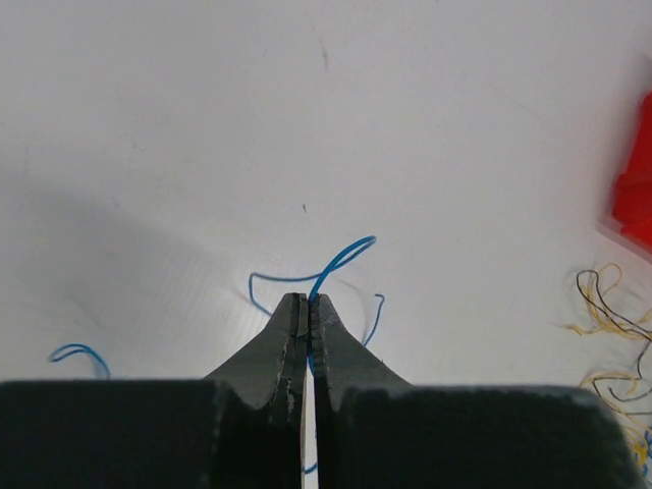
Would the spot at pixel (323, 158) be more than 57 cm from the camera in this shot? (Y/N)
N
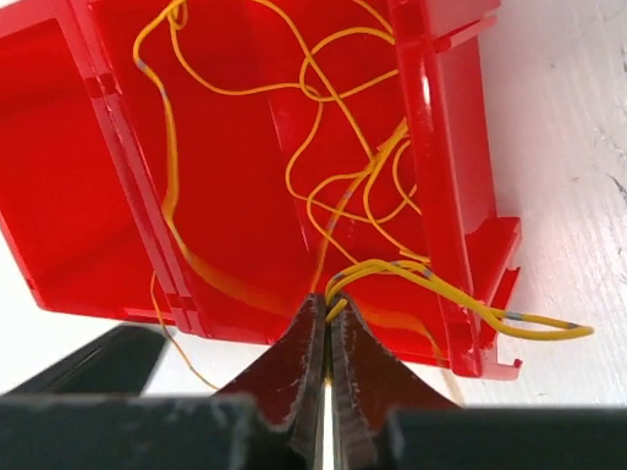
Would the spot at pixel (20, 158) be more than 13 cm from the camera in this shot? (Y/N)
Y
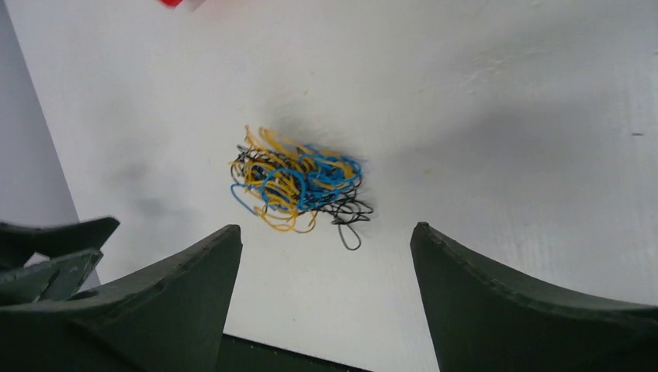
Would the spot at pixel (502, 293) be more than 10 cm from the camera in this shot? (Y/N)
N
